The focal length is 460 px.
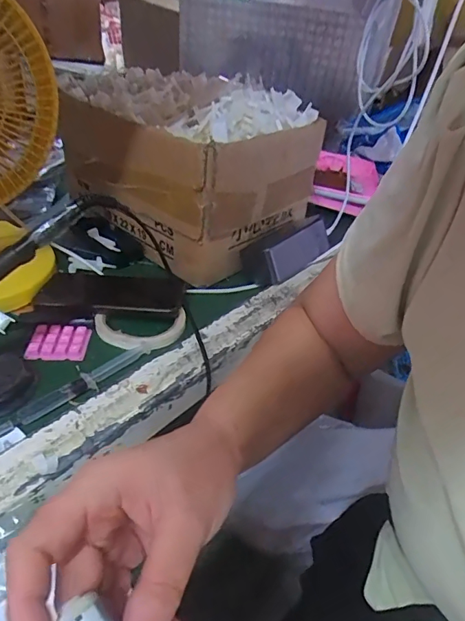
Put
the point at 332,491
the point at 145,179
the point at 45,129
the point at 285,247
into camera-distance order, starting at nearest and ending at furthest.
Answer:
the point at 45,129
the point at 145,179
the point at 285,247
the point at 332,491

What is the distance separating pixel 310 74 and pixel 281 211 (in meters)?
0.465

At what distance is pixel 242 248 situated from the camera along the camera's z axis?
24.43 inches

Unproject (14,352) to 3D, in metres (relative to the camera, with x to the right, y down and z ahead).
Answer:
(-0.220, 0.042, 0.470)

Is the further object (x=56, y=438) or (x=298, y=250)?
(x=298, y=250)

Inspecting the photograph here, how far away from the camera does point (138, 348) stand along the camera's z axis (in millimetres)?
480

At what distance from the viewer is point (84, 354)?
0.482 meters

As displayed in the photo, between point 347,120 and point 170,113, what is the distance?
0.483 meters

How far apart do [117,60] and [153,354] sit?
5.265 feet

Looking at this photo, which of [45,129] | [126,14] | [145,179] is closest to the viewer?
[45,129]

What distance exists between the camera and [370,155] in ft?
2.815

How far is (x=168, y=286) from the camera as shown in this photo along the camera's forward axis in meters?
0.586

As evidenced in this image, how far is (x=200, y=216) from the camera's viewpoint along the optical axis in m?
0.534

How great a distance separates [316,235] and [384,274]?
37.6 cm

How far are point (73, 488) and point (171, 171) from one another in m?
0.384

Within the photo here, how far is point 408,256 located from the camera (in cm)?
26.1

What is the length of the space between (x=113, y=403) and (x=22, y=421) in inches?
3.06

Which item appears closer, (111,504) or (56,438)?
(111,504)

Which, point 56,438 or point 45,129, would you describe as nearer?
point 56,438

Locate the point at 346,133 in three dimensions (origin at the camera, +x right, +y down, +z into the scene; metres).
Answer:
(0.235, -0.364, 0.960)

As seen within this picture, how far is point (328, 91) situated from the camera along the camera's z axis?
91.9 centimetres

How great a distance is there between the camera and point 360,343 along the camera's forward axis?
40.0 cm

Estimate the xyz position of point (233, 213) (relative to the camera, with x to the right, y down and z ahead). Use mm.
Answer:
(1, -116, 557)
